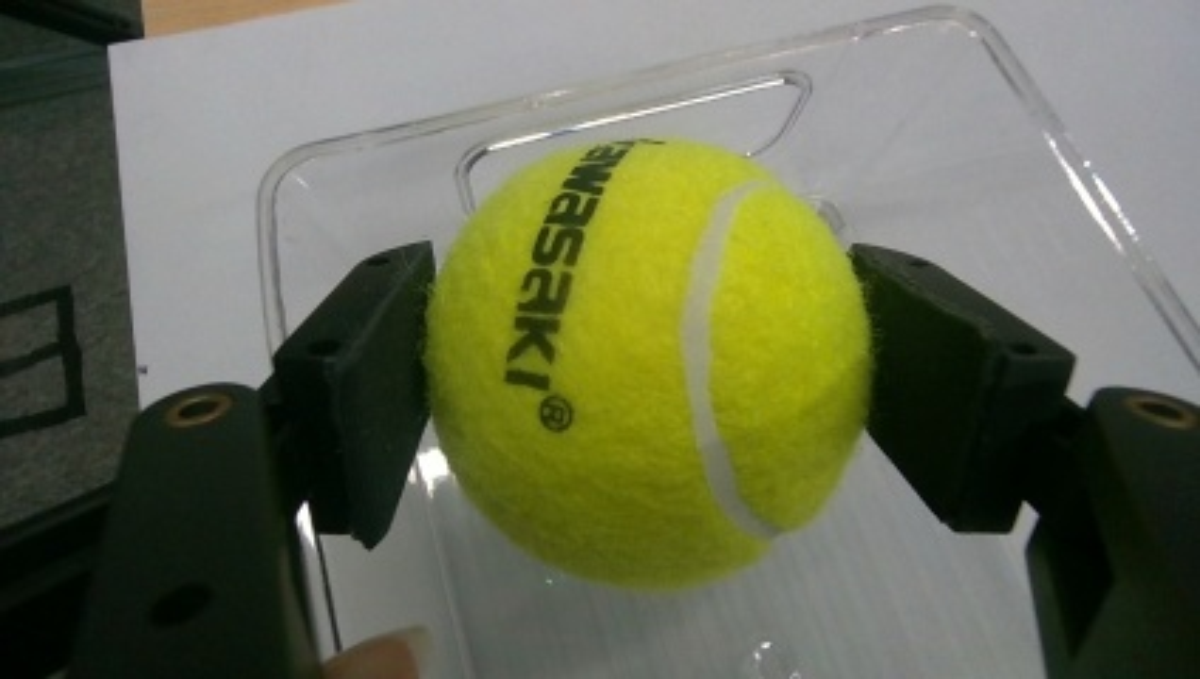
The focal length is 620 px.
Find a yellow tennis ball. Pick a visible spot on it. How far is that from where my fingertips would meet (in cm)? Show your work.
Where the fingertips would meet: pixel (627, 313), depth ≈ 10.8 cm
Yellow tennis ball: pixel (643, 357), depth ≈ 7.7 cm
Forward = object depth − fingertip depth = 7.7 − 10.8 = -3.1 cm
Right of the fingertips ≈ 0.1 cm
Down from the fingertips ≈ 0.7 cm
Distance = √(forward² + right² + down²) = √((-3.1)² + 0.1² + 0.7²) = 3.2 cm
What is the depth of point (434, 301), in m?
0.10
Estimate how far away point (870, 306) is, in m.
0.10
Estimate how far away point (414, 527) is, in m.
0.16
